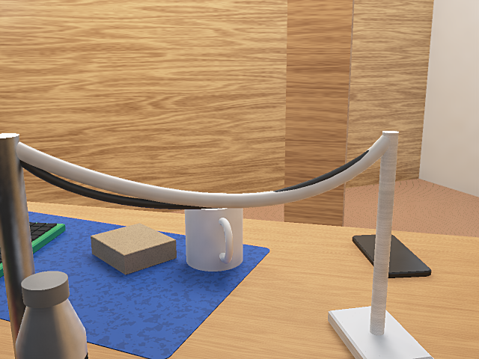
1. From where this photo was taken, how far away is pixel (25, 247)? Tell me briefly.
About 41.5 centimetres from the camera.
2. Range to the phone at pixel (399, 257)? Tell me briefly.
It's 71.8 centimetres away.
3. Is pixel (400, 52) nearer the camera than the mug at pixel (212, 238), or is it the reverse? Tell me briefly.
The closer one is the mug at pixel (212, 238).
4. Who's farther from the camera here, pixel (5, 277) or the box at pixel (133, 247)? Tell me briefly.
The box at pixel (133, 247), I'd say.
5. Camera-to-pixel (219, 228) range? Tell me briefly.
I'd estimate 67.9 centimetres.
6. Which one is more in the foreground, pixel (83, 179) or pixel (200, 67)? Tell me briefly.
It looks like pixel (83, 179) is nearer.
